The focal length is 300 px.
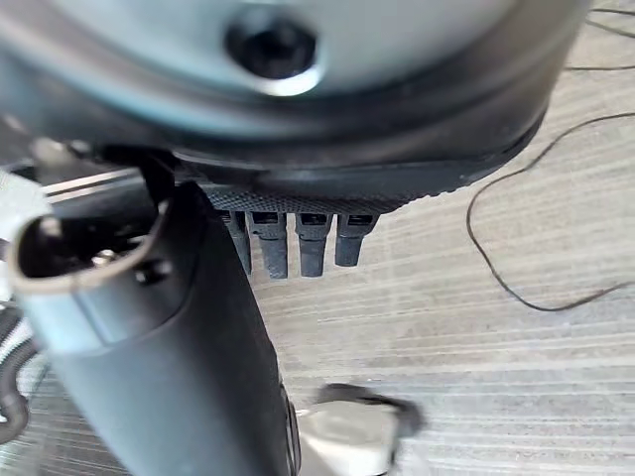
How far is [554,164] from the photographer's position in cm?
56.3

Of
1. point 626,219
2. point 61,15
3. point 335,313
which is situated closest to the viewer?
point 61,15

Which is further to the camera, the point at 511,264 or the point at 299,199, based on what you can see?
the point at 511,264

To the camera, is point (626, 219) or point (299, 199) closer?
point (299, 199)

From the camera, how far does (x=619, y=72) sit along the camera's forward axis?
1.785 feet

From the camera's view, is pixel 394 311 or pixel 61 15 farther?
pixel 394 311

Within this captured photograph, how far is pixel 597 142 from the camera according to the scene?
537 mm

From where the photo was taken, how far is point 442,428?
1.814 ft

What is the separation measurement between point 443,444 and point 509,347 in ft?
0.703

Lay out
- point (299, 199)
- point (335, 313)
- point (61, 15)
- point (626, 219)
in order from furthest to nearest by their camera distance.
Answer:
1. point (335, 313)
2. point (626, 219)
3. point (299, 199)
4. point (61, 15)

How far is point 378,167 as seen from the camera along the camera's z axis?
0.212ft

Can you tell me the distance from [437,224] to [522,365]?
0.297 metres

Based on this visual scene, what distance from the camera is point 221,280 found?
6.5 cm

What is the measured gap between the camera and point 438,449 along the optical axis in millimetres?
549

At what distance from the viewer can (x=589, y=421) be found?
1.515ft

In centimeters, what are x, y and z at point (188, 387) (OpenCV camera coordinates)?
(-2.6, 2.8, 6.1)

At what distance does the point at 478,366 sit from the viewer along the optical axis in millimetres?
547

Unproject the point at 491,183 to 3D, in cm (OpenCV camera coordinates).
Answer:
(35.3, -13.0, 60.7)

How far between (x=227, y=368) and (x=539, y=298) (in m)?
0.620

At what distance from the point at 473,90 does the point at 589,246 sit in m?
0.632

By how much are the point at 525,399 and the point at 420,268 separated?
282 millimetres

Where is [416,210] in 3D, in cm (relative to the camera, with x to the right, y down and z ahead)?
(22.1, -8.4, 66.7)

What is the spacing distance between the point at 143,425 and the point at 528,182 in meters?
0.698
